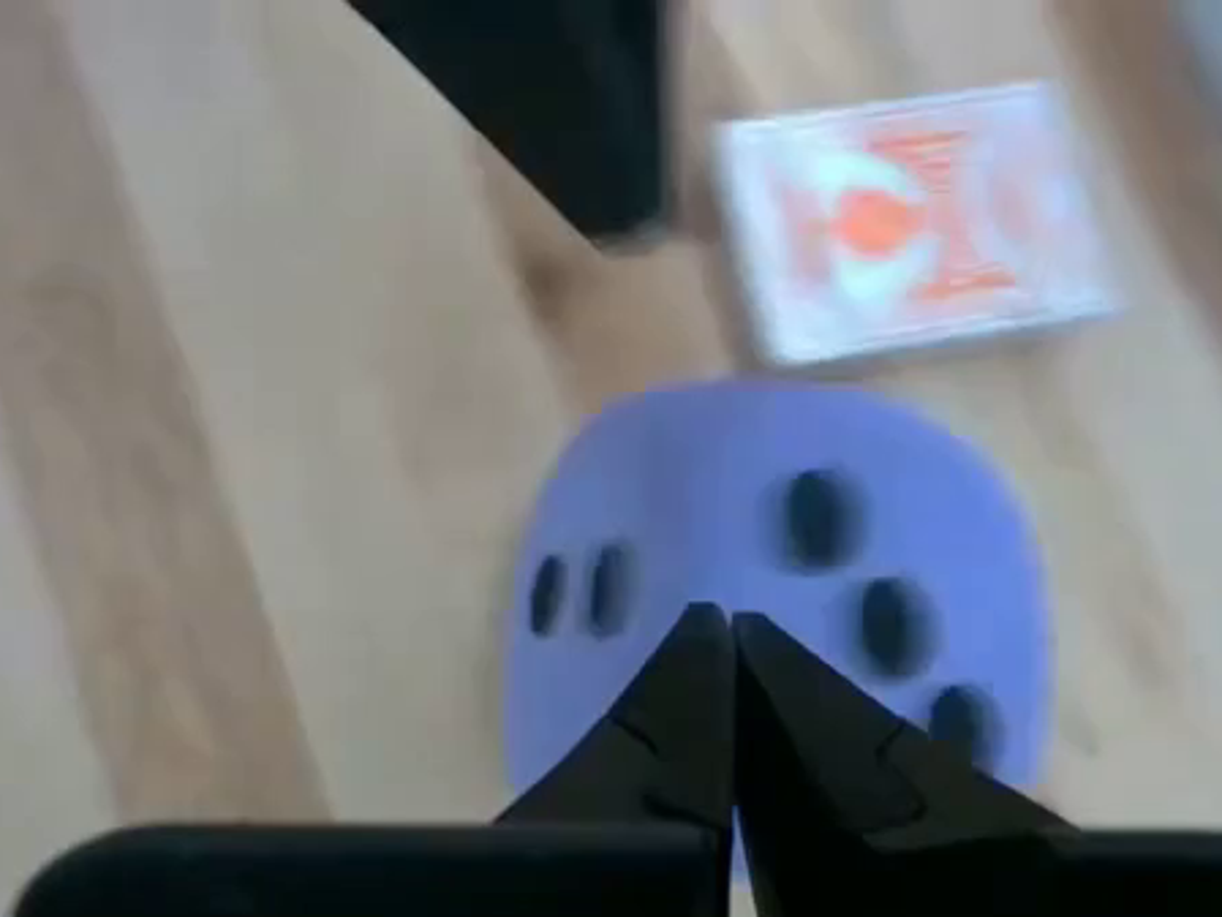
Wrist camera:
1. Please tell me how long the card near [913, 229] is.
approximately 9.3 cm
2. I'm wondering whether the card near [913, 229] is less wide than 3 cm.
nope
